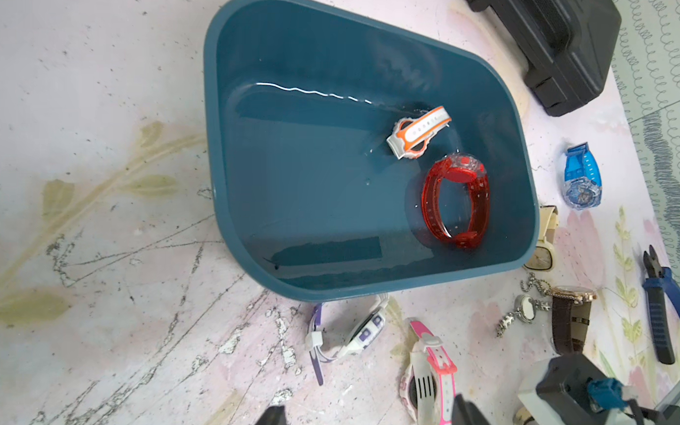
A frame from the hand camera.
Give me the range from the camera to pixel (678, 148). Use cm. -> 52.5 centimetres
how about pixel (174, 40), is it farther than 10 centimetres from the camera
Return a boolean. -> true
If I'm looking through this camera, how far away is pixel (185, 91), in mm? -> 229 millimetres
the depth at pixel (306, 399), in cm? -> 21.1 centimetres
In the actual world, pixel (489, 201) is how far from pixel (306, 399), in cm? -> 21.5 centimetres
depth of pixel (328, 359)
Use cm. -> 20.8 centimetres
